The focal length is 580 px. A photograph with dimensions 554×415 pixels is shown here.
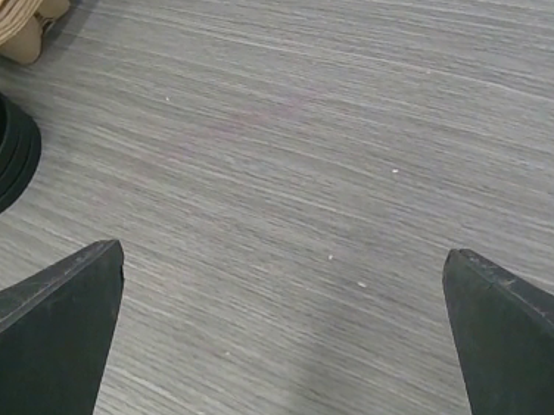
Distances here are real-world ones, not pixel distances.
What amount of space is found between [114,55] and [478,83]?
0.24 metres

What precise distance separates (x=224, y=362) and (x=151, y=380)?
40mm

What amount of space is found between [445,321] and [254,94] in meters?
0.17

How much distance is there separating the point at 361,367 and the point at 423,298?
44 mm

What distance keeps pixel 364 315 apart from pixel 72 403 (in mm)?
179

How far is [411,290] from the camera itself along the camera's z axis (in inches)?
10.87

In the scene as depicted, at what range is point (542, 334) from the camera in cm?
9.1

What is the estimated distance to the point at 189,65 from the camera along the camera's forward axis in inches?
14.68

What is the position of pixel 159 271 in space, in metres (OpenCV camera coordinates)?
(-0.064, 0.035, 0.317)

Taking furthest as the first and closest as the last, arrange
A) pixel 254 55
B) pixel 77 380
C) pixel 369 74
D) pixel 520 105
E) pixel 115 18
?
pixel 115 18
pixel 254 55
pixel 369 74
pixel 520 105
pixel 77 380

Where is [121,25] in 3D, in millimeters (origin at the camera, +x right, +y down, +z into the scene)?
(-109, -128, 405)

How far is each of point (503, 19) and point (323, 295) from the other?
18.8cm

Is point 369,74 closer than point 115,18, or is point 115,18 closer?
point 369,74

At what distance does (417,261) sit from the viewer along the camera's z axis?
0.28m

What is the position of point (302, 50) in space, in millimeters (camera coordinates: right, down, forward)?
(16, -96, 352)

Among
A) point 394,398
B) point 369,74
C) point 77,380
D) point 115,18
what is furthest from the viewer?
point 115,18

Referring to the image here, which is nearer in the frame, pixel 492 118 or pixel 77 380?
pixel 77 380

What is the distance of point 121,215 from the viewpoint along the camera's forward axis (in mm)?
340

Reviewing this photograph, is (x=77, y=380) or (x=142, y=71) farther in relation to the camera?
(x=142, y=71)

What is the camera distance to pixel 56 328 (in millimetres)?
111

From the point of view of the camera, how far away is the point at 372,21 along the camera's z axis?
13.67 inches

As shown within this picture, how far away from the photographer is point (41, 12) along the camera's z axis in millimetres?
407

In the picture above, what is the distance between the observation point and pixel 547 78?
0.985ft
